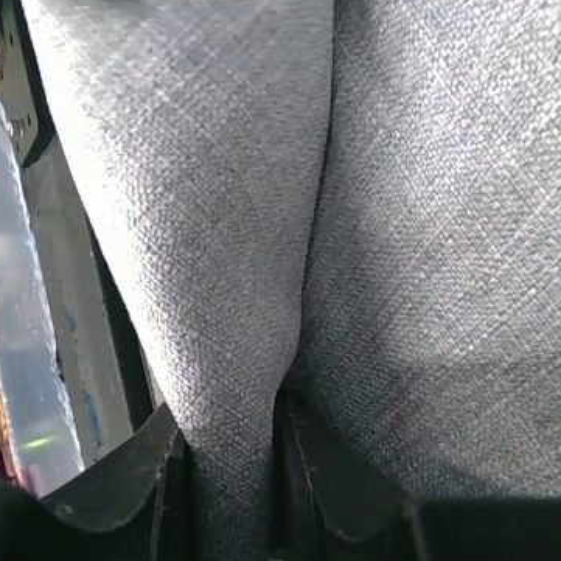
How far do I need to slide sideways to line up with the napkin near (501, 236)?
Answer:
Right: 0.04 metres.
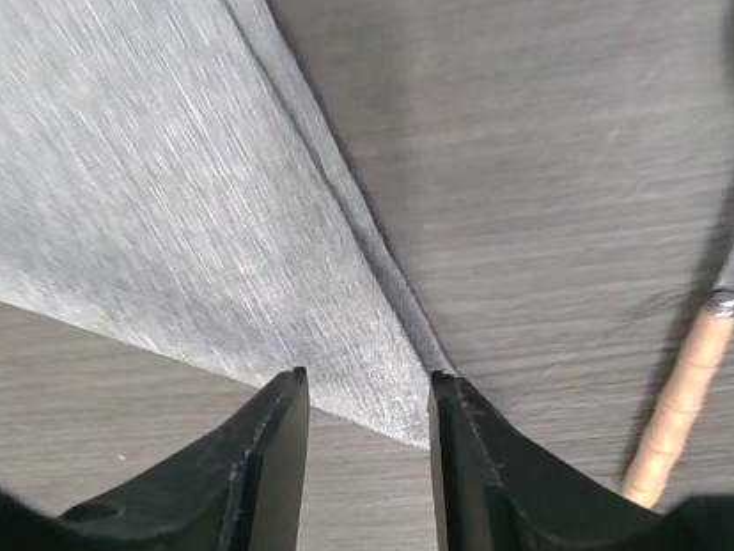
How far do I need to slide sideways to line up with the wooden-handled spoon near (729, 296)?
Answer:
Right: 0.10 metres.
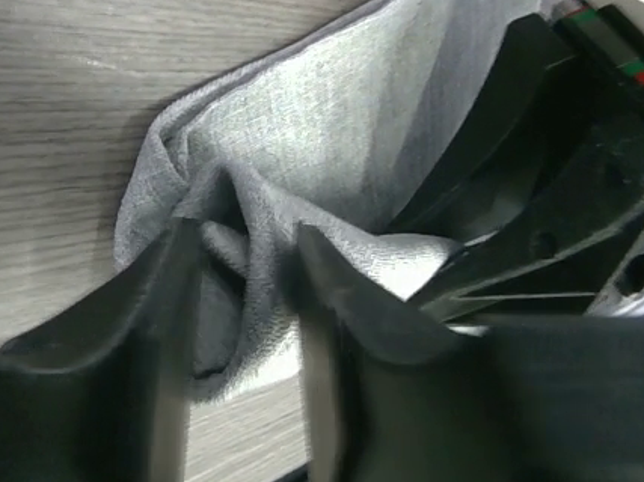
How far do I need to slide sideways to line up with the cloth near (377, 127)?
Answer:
Right: 0.05 metres.
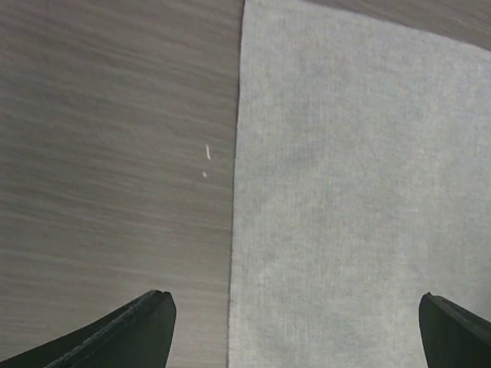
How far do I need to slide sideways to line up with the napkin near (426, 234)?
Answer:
Right: 0.12 metres.
